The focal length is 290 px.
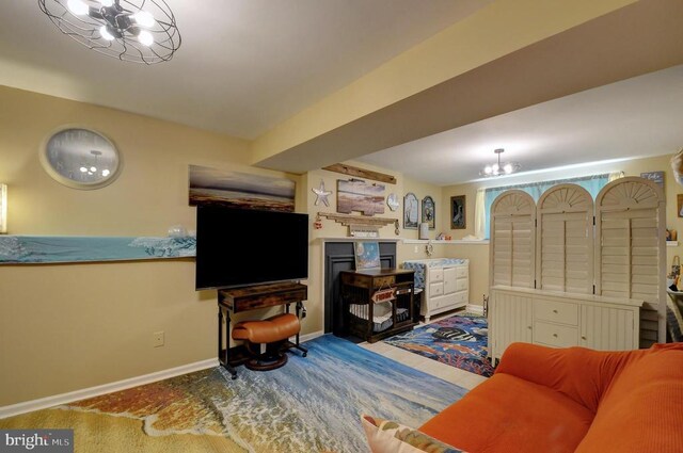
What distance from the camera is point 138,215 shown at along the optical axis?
261cm

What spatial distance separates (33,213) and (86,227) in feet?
1.07

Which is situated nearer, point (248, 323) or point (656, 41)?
point (656, 41)

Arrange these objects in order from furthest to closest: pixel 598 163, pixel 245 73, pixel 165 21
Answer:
pixel 598 163
pixel 245 73
pixel 165 21

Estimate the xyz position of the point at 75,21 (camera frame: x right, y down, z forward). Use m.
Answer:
(-1.40, -1.07, 1.50)

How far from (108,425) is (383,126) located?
289 centimetres

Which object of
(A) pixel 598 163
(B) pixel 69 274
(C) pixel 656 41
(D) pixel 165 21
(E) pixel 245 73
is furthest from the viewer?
(A) pixel 598 163

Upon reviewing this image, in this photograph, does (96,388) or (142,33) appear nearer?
(142,33)

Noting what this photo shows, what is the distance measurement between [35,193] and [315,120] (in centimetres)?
224

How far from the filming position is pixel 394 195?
4656 mm

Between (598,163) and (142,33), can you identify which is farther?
(598,163)

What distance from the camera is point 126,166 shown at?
2555 mm

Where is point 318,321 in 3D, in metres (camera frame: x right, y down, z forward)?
(-0.30, 1.25, 3.74)

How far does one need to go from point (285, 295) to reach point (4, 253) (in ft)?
7.02

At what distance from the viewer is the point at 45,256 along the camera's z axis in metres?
2.18

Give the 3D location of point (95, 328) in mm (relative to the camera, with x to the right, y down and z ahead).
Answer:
(-2059, 858, 2389)

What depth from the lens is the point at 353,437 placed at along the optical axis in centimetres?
188

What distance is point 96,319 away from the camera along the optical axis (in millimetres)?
2395

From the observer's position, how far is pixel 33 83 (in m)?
2.09

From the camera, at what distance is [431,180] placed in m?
5.48

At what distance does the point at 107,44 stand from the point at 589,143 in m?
4.54

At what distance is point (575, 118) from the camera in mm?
2650

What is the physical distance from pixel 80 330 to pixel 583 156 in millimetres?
5817
